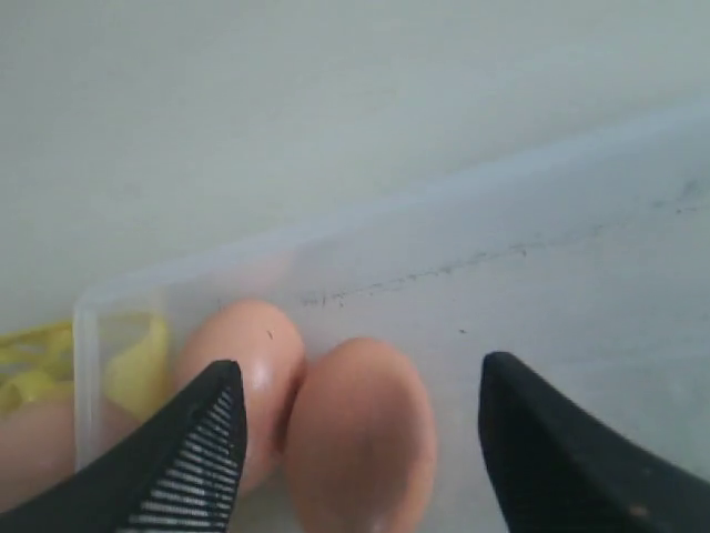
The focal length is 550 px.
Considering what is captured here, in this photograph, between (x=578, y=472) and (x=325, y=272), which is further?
(x=325, y=272)

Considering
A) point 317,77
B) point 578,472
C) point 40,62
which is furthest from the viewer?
point 40,62

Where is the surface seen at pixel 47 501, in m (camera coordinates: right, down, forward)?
(-0.038, 0.032, 0.069)

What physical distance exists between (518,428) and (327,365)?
0.068 meters

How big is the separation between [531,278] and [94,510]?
139 mm

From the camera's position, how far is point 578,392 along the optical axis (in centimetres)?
16.0

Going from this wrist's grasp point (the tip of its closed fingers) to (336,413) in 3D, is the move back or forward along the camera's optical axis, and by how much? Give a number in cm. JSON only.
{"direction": "forward", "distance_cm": 2.3}

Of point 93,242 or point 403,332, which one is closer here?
point 403,332

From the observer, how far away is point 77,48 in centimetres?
28.2

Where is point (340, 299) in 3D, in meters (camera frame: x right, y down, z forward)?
(-0.005, 0.019, 0.195)

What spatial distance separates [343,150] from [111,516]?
0.165 m

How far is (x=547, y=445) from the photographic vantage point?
84mm

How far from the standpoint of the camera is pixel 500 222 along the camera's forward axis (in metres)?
0.165

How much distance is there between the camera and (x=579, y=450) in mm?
79

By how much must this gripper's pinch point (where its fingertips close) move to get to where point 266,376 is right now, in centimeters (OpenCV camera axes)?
(-2.6, 0.4, 3.6)

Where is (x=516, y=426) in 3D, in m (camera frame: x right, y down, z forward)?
(0.029, 0.032, 0.097)

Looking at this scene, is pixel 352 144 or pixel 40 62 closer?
pixel 352 144

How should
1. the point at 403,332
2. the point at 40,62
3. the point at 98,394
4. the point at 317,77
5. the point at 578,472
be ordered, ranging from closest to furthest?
the point at 578,472 → the point at 98,394 → the point at 403,332 → the point at 317,77 → the point at 40,62

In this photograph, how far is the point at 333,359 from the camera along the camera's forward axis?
0.507 feet

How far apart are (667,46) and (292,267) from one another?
138 millimetres

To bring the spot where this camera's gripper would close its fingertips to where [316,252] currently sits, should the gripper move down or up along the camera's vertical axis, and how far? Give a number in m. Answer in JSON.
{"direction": "up", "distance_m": 0.032}

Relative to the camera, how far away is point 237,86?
239 millimetres

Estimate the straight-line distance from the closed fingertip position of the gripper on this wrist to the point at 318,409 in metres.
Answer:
0.029

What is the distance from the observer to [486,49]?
0.199 m

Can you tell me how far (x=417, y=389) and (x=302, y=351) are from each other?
3.9cm

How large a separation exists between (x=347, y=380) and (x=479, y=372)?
0.159 feet

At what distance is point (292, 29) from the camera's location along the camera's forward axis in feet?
0.768
